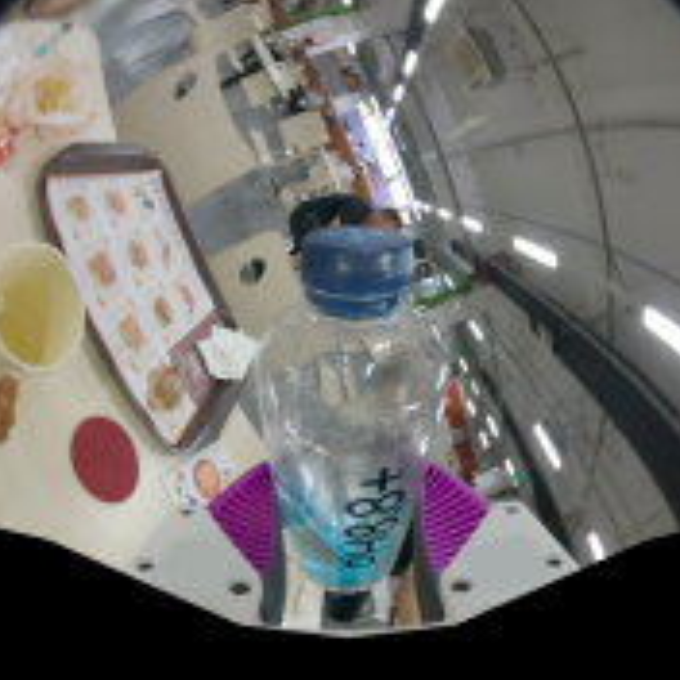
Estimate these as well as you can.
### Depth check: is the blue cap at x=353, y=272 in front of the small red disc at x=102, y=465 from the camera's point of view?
Yes.

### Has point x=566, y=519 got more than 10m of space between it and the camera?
No.

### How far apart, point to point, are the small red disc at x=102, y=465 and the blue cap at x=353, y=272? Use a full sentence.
The distance from the small red disc at x=102, y=465 to the blue cap at x=353, y=272 is 0.33m.

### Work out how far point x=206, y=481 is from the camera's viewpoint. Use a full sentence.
The estimated depth of point x=206, y=481 from the camera is 0.40m.

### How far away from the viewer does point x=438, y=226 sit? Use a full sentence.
As far as I can tell, point x=438, y=226 is 7.70m from the camera.

